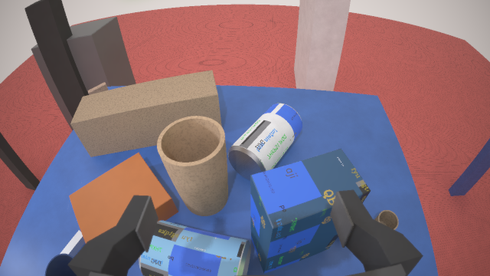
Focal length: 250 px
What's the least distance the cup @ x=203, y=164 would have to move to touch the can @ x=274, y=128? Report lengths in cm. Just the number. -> 2.2
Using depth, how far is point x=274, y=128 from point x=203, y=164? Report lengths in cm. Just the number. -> 14.5
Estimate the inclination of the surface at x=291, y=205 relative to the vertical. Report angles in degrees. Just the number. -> 90
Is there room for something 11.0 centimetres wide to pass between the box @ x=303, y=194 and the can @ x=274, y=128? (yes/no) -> No.
